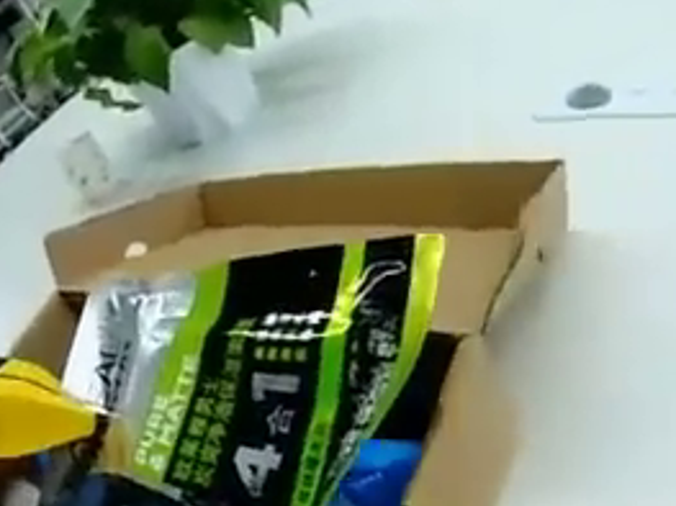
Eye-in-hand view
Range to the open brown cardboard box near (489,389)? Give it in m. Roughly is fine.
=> 0.18
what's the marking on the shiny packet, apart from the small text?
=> It has bright green stripes on black and a big "4合1" printed on it.
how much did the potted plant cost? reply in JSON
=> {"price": null, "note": "can't tell the price from a photo"}
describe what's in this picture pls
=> An open cardboard box holding a black and green packet and some other items sits on a white table, with a leafy plant in a white pot behind it.
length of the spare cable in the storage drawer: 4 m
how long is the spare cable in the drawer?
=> 4 m
